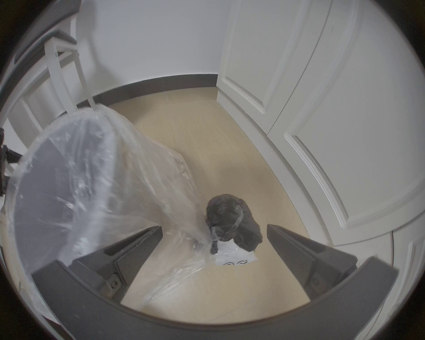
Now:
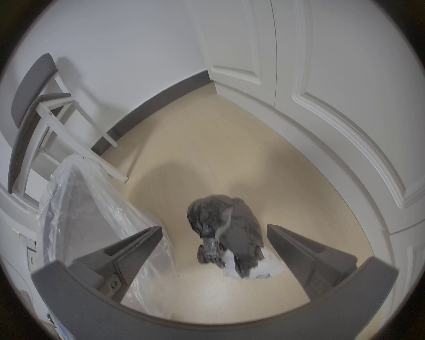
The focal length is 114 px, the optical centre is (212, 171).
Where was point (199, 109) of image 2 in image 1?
[198, 109]
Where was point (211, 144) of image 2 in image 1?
[205, 146]
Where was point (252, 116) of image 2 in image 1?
[243, 133]
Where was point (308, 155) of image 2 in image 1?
[280, 177]
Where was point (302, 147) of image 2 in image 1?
[277, 170]
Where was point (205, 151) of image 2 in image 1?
[199, 151]
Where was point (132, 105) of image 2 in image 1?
[130, 78]
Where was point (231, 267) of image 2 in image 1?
[221, 252]
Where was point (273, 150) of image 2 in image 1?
[254, 166]
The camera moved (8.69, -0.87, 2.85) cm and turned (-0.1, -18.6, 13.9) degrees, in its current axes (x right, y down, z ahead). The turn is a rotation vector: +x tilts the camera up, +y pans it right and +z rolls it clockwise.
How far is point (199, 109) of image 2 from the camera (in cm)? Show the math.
In image 1: (198, 109)
Lens distortion: too large to triangulate
Depth: about 50.5 cm
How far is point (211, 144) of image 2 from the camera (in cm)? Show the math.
In image 1: (205, 146)
Lens distortion: small
Corrected for the turn = (205, 146) rotated by (0.1, 18.6, -13.9) degrees = (236, 143)
Disparity in x = 236 - 211 = 25 px
Pixels from centre = 236 - 212 = 24 px
Depth = (focal length * move right - pixels from centre * move ahead) / disparity = (114 * 8.69 - 24 * 2.85) / 25 = (990.66 - 68.4) / 25 = 922.26 / 25 = 36.9 cm
